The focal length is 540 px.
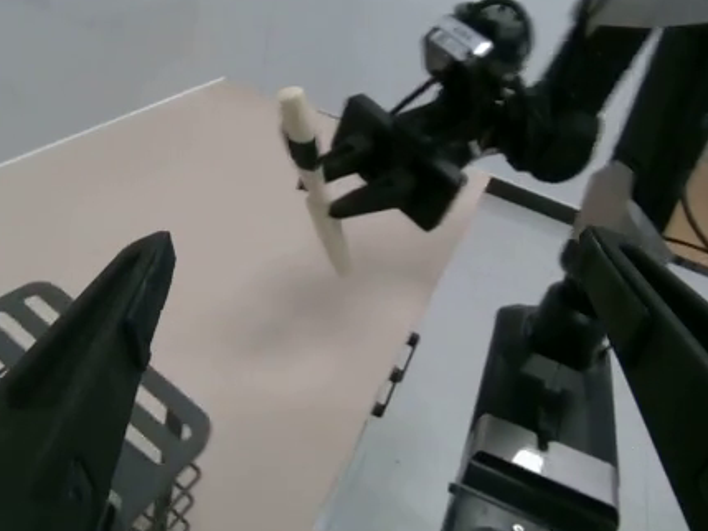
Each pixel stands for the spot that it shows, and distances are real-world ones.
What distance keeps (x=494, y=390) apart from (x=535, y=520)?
5.25 inches

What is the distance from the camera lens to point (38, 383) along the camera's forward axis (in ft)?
0.274

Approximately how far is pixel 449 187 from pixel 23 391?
368mm

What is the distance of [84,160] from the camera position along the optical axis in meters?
0.780

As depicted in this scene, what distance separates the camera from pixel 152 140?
87.6 cm

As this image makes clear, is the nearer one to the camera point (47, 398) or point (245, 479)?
point (47, 398)

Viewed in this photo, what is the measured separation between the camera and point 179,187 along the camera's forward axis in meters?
0.787

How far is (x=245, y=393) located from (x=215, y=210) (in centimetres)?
32.9

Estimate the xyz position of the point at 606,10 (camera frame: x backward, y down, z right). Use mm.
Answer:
(-379, -175, 174)

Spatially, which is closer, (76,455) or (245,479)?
(76,455)

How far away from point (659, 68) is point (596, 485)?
356mm

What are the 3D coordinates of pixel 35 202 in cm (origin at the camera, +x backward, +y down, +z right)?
(-67.7, -8.1, -40.5)

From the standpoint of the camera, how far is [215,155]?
35.26 inches

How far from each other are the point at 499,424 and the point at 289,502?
0.707ft

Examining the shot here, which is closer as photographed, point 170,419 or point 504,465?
point 170,419

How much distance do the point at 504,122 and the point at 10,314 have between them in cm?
36.9

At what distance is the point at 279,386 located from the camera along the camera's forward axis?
538 mm

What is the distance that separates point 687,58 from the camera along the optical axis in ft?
1.370

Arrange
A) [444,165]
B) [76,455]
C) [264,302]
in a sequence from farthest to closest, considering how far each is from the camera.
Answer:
1. [264,302]
2. [444,165]
3. [76,455]

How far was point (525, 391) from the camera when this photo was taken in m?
0.568

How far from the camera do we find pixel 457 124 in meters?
0.424

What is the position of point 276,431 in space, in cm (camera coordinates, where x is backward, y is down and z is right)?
(-49.4, 15.3, -7.2)

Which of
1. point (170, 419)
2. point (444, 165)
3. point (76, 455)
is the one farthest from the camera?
point (444, 165)
